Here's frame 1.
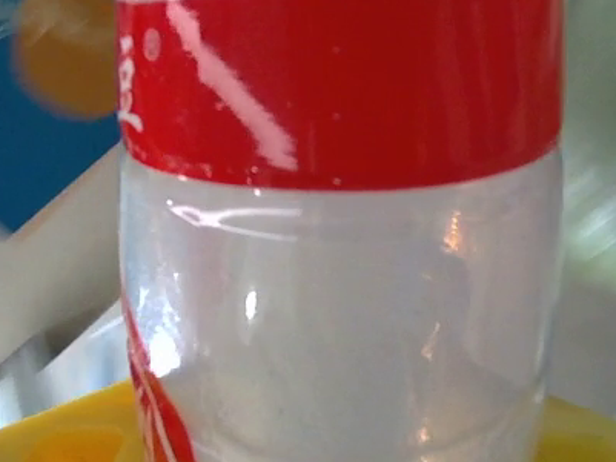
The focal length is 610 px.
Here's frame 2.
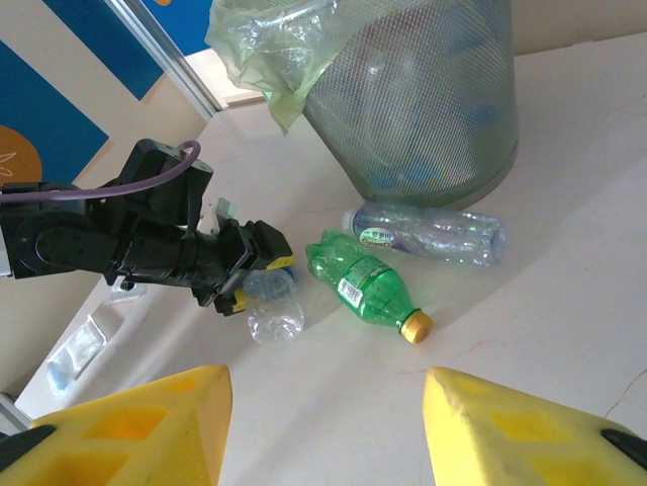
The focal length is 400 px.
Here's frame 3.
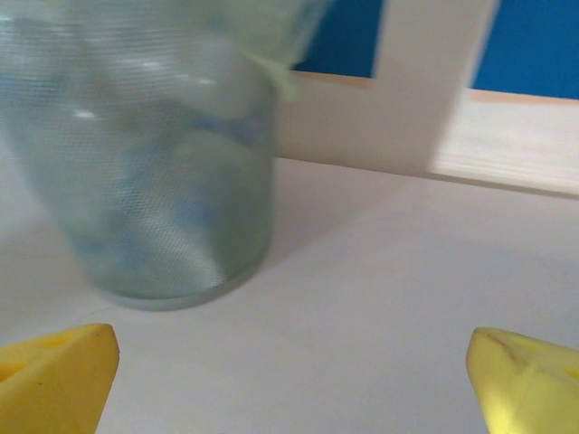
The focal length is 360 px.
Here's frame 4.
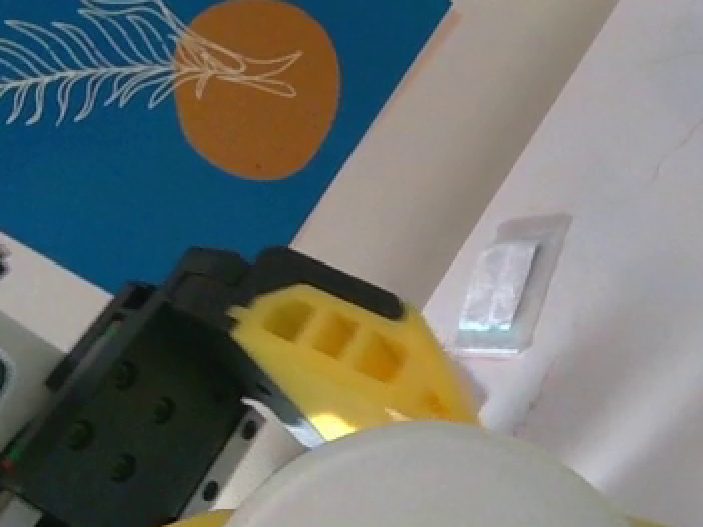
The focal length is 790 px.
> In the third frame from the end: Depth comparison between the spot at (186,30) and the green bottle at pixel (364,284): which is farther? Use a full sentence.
Comparing how far the spot at (186,30) and the green bottle at pixel (364,284) are from the camera, the farther is the spot at (186,30).
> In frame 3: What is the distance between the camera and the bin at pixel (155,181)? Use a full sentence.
The bin at pixel (155,181) is at a depth of 274 mm.
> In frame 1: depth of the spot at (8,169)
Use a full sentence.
The camera sees the spot at (8,169) at a depth of 674 mm.
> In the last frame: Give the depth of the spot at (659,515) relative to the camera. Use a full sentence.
The distance from the camera to the spot at (659,515) is 463 mm.
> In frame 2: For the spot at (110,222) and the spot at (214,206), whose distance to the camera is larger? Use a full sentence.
Given the spot at (110,222) and the spot at (214,206), the farther one from the lens is the spot at (214,206).
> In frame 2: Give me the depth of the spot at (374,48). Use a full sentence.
The estimated depth of the spot at (374,48) from the camera is 306 mm.
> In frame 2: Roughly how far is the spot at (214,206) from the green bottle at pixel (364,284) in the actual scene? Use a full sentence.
The 3D distance between the spot at (214,206) and the green bottle at pixel (364,284) comes to 218 mm.
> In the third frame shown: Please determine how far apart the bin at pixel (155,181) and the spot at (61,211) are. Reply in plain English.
Straight-line distance, the bin at pixel (155,181) to the spot at (61,211): 101 mm.
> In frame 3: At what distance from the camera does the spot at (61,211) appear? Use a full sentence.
The camera is separated from the spot at (61,211) by 305 mm.
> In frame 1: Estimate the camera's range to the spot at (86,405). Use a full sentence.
The spot at (86,405) lies at roughly 79 mm from the camera.
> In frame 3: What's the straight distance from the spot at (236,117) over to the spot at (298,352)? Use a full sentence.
The estimated distance from the spot at (298,352) to the spot at (236,117) is 203 mm.
